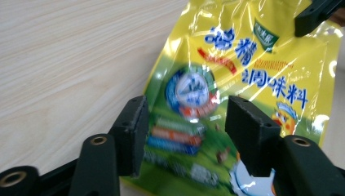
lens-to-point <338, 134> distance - 210mm
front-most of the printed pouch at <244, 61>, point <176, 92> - Point <176, 92>
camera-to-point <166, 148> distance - 103mm
